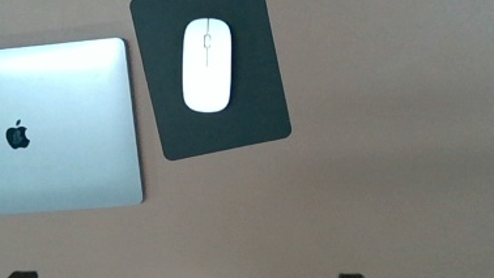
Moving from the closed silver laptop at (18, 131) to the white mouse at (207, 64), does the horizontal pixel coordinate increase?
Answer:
yes
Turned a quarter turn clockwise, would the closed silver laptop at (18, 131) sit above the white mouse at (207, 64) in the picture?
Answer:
yes
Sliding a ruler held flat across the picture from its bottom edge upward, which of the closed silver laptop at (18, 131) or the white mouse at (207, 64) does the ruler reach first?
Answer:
the closed silver laptop
